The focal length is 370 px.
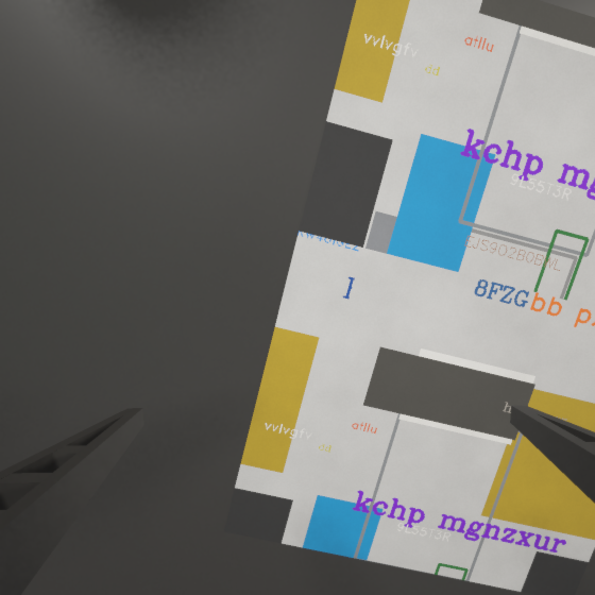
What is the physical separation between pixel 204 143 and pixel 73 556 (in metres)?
0.233

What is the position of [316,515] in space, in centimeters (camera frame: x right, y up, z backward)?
(1.0, -12.2, -20.4)

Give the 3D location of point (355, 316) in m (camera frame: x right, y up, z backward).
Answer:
(0.030, -0.009, -0.187)

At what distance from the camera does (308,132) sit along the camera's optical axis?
0.568 ft

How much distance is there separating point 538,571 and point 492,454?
3.20 inches

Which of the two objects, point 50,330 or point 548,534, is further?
point 548,534

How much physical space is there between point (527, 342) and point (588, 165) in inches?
3.60

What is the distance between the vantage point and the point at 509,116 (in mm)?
174

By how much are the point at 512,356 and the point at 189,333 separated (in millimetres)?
169

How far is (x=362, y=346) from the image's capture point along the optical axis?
19.0 centimetres

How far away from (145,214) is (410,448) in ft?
0.603

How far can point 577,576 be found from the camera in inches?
8.45

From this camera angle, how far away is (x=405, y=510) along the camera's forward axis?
20.5cm

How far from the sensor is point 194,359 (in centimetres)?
18.9

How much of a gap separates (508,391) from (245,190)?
0.564 feet

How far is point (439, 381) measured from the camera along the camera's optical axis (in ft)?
0.636

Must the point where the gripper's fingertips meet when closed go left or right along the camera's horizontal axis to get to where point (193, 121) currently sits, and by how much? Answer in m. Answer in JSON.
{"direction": "left", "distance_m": 0.057}

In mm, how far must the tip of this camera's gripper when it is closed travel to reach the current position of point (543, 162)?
167

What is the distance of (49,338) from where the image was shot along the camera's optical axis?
0.607 ft

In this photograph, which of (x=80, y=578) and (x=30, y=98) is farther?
(x=80, y=578)

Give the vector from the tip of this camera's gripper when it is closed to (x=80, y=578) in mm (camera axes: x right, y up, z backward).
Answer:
(-131, -126, -106)

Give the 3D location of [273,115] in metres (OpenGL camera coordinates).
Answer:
(-0.011, 0.085, -0.172)

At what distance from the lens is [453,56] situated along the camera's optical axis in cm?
16.9

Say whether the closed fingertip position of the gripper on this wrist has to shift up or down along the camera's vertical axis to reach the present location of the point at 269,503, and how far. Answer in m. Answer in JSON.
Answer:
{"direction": "down", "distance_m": 0.081}
